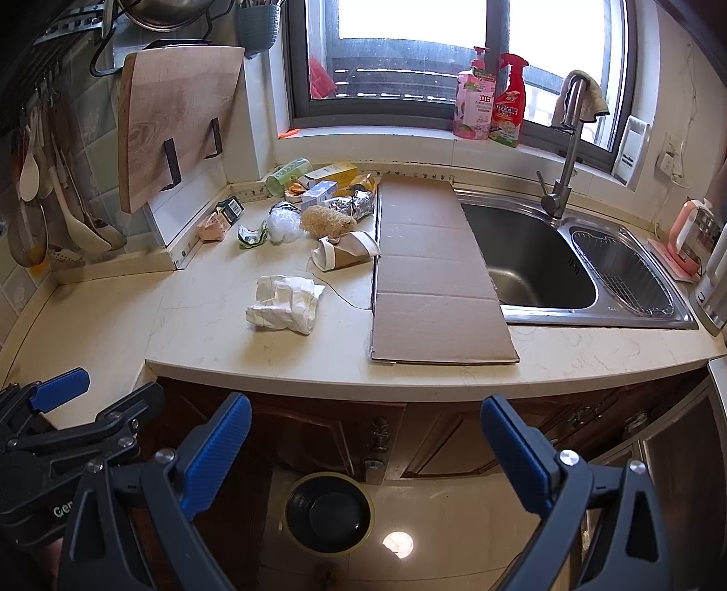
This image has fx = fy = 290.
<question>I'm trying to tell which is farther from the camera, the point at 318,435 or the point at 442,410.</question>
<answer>the point at 318,435</answer>
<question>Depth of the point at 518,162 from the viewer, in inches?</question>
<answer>24.3 in</answer>
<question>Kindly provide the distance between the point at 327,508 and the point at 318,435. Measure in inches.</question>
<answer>21.4 in</answer>
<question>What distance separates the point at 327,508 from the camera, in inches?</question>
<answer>28.6 in</answer>
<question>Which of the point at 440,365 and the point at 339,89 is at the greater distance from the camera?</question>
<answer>the point at 339,89</answer>
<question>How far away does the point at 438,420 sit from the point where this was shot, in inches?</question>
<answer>15.1 in</answer>
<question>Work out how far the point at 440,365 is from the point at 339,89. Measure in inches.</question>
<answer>30.7 in</answer>
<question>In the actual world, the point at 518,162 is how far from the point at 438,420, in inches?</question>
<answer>26.0 in</answer>
